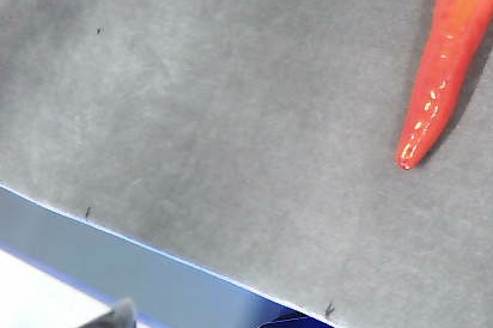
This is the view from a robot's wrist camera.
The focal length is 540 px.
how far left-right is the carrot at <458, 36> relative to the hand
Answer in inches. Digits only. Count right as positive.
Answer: 3.0
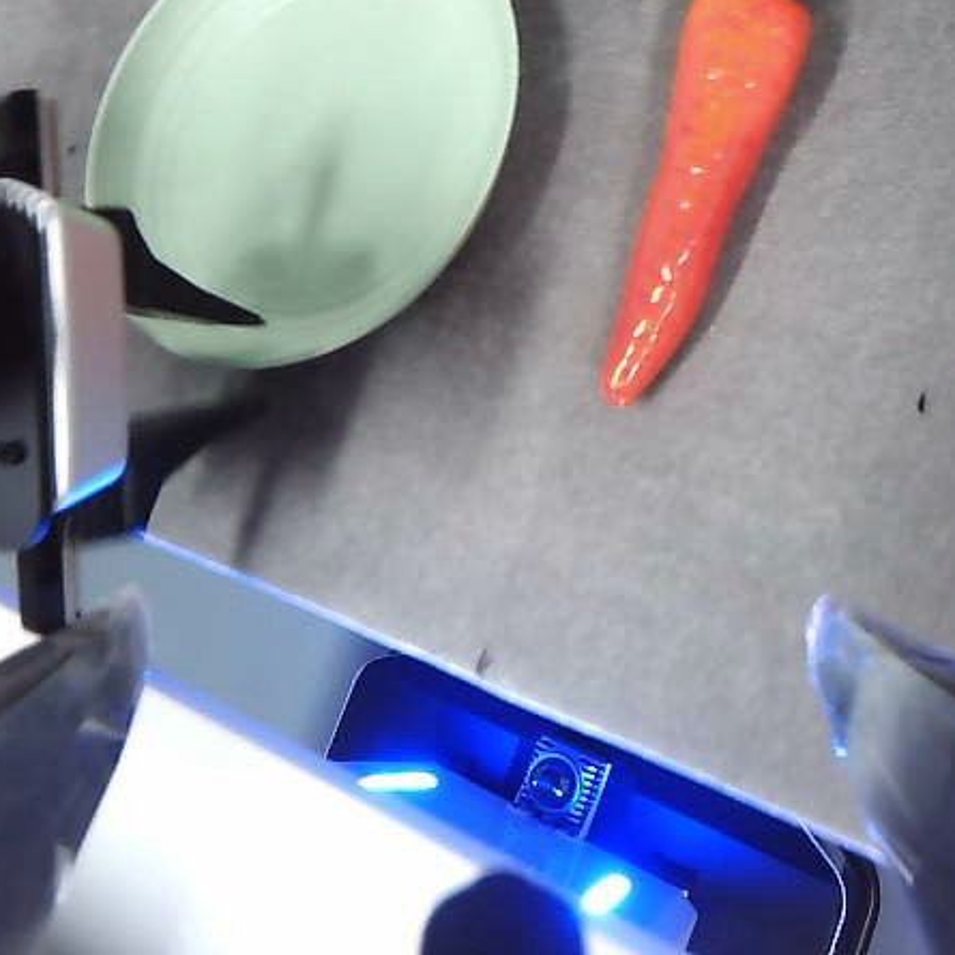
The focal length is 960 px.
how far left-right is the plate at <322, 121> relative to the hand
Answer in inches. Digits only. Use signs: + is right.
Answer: -2.7
